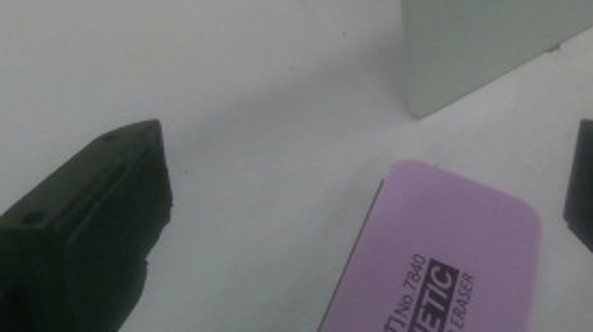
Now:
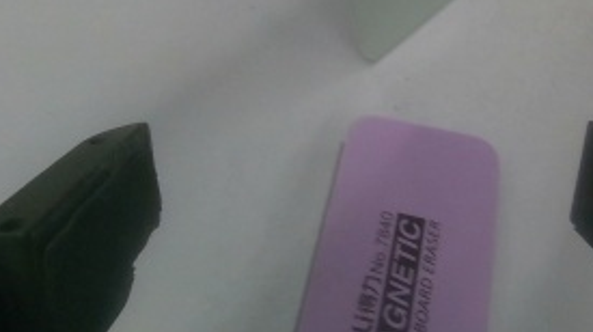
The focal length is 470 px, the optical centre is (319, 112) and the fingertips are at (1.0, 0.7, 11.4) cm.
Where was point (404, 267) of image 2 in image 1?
[431, 315]
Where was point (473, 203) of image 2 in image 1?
[511, 263]
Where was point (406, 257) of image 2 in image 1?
[434, 305]
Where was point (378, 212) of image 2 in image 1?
[410, 254]
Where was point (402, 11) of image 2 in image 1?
[454, 74]
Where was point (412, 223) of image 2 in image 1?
[445, 271]
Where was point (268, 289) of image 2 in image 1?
[279, 321]
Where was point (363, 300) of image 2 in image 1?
out of view
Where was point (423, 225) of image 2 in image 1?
[456, 275]
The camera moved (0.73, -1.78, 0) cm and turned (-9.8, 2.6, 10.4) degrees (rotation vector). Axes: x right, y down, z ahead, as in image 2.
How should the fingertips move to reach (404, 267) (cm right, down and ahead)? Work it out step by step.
Match in image 1: (431, 315)
Lens distortion: small
Corrected for the turn = (431, 315) rotated by (9.8, -2.6, -10.4) degrees = (429, 204)
Parallax in y = 204 − 267 = -63 px
Pixels from centre = 204 − 112 = 92 px
Depth = (focal length × move down − pixels from centre × move ahead) ÷ parallax = (470 × (-1.78) − 92 × 0) ÷ (-63) = (-836.6 − 0) ÷ (-63) = -836.6 ÷ (-63) = 13.3 cm
Right of the camera = (x − centre x) × depth ÷ focal length = (404 − 319) × 13.3 ÷ 470 = 2.4 cm
Down from the camera = (y − centre y) × depth ÷ focal length = (267 − 112) × 13.3 ÷ 470 = 4.4 cm
Offset = (right, down, depth) − fingertips = (2.4, 4.4, 13.3) − (1.0, 0.7, 11.4) = (1.4, 3.7, 1.9) cm
Between the fingers? no
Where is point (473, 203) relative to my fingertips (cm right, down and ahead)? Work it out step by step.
Match in image 1: (511, 263)
Lens distortion: small
Corrected for the turn = (511, 263) rotated by (9.8, -2.6, -10.4) degrees = (497, 144)
Parallax in y = 144 − 203 = -59 px
Pixels from centre = 144 − 112 = 32 px
Depth = (focal length × move down − pixels from centre × move ahead) ÷ parallax = (470 × (-1.78) − 32 × 0) ÷ (-59) = (-836.6 − 0) ÷ (-59) = -836.6 ÷ (-59) = 14.2 cm
Right of the camera = (x − centre x) × depth ÷ focal length = (473 − 319) × 14.2 ÷ 470 = 4.7 cm
Down from the camera = (y − centre y) × depth ÷ focal length = (203 − 112) × 14.2 ÷ 470 = 2.7 cm
Offset = (right, down, depth) − fingertips = (4.7, 2.7, 14.2) − (1.0, 0.7, 11.4) = (3.7, 2.0, 2.8) cm
Between the fingers? no
